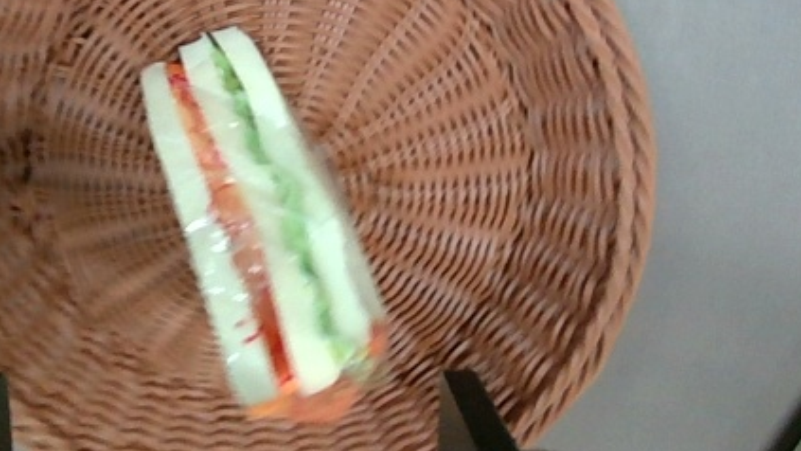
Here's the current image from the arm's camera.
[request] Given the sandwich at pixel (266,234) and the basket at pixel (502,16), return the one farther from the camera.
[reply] the basket
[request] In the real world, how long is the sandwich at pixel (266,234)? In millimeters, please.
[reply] 140 millimeters
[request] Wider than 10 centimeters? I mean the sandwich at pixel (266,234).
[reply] no
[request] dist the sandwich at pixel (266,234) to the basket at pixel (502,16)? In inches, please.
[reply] 5.3 inches
